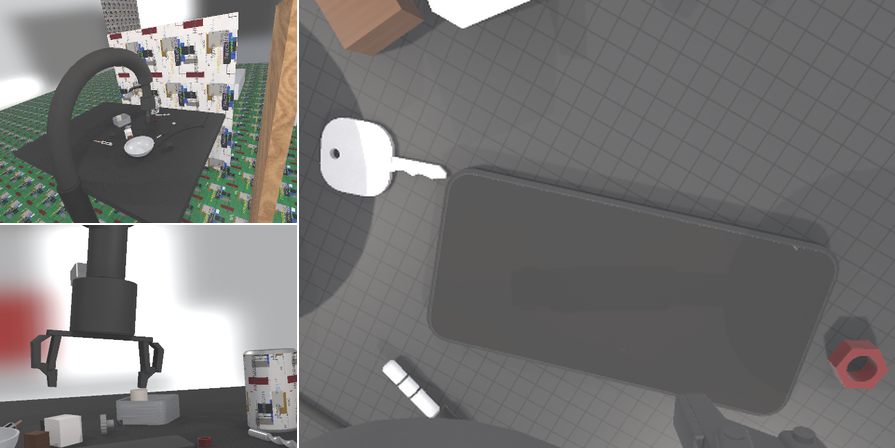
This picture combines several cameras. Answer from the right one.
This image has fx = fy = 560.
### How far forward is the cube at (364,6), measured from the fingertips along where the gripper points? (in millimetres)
~69mm

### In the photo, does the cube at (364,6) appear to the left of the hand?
Yep

